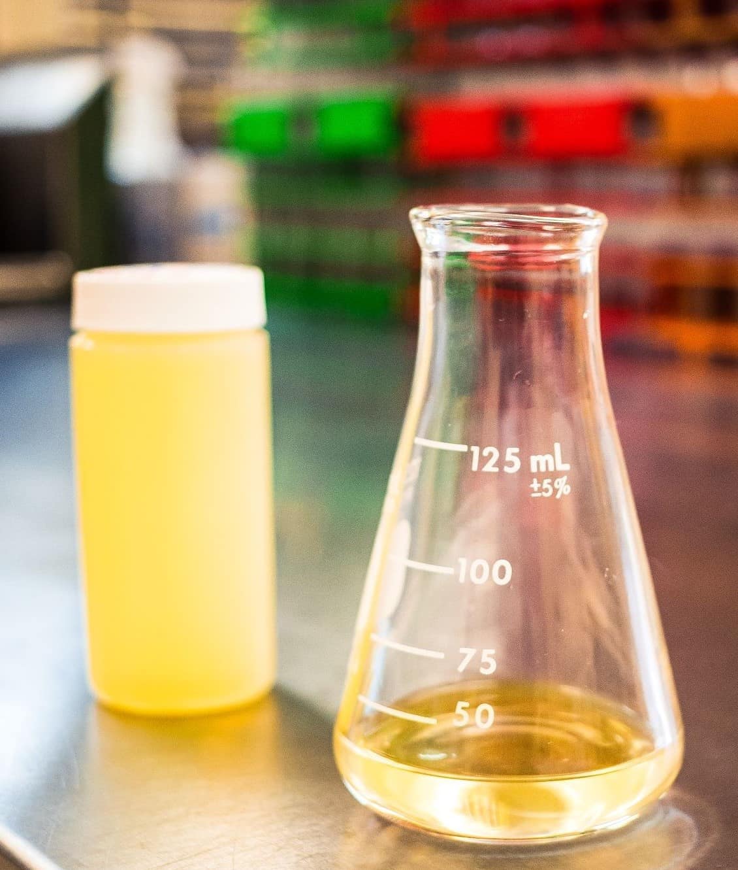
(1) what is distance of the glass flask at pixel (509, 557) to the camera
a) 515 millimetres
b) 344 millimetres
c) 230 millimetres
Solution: b
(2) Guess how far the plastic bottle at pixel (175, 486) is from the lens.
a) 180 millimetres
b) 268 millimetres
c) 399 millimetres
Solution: c
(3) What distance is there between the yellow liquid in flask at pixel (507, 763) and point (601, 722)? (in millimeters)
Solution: 21 millimetres.
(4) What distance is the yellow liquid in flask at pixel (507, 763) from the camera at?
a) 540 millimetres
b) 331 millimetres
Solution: b
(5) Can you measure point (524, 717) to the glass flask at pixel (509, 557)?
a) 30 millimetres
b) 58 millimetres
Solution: a
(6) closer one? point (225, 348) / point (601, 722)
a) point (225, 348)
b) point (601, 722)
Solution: b
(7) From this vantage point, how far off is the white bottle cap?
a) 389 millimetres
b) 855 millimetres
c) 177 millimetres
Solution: a
